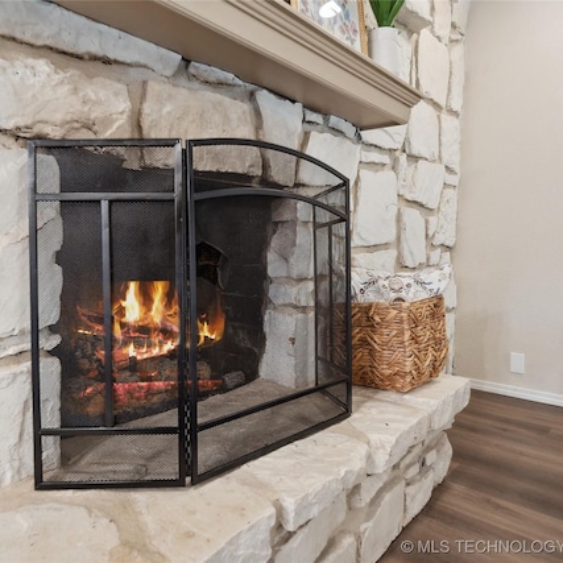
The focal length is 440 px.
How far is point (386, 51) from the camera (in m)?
1.558
